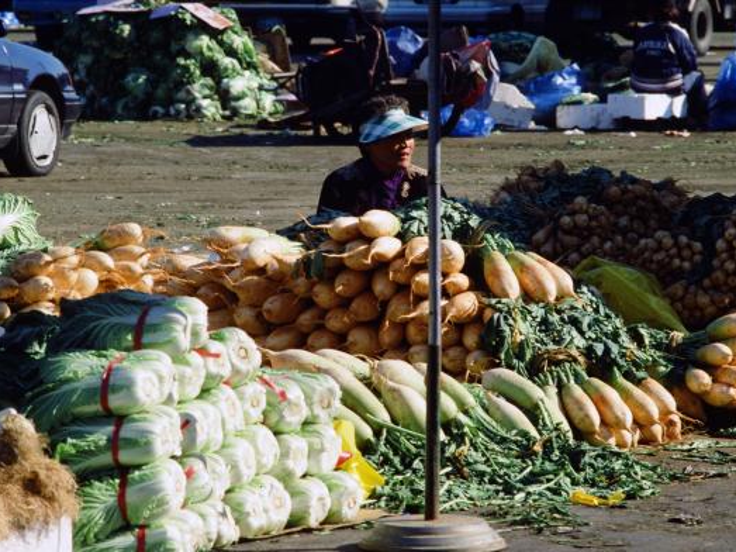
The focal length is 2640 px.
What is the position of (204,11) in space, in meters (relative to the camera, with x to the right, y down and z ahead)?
(-2.02, -3.27, 32.67)

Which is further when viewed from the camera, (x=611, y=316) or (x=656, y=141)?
(x=656, y=141)

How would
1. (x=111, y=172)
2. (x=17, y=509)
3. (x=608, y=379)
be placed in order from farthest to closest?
(x=111, y=172) > (x=608, y=379) > (x=17, y=509)

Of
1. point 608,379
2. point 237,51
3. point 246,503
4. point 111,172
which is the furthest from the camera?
point 237,51

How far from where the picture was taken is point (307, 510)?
8.85 meters

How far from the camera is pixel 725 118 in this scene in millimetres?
30240

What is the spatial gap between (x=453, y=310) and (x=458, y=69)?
15988 millimetres

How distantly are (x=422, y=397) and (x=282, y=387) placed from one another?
53.7 inches

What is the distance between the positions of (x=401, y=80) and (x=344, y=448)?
18.2m

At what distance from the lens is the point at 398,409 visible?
33.4 feet

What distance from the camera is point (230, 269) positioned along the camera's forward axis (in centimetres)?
1198

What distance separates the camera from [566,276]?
11752 mm

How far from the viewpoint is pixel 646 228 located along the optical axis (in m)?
13.4

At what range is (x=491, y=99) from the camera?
102 feet

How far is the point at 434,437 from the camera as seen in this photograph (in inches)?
334

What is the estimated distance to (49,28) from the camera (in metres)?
42.5

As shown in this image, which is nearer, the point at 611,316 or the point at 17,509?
the point at 17,509

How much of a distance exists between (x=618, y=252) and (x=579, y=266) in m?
0.40

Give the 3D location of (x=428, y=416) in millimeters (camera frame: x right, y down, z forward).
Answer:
(195, 452, 8515)

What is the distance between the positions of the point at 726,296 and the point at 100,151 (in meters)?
16.5

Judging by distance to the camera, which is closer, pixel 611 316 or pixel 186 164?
pixel 611 316

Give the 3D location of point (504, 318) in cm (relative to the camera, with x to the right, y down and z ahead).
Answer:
(58, 18, 1111)

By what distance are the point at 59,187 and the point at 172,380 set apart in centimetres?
1587
